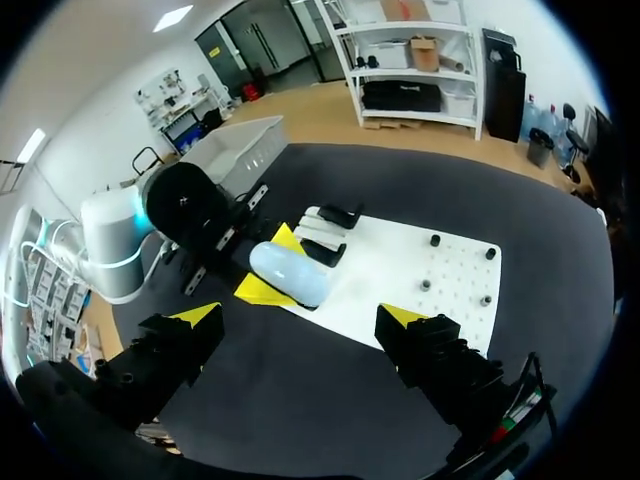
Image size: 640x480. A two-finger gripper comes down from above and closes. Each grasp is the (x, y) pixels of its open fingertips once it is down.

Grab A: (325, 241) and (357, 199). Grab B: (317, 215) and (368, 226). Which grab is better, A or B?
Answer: B

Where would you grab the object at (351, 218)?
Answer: [[315, 217], [372, 220]]

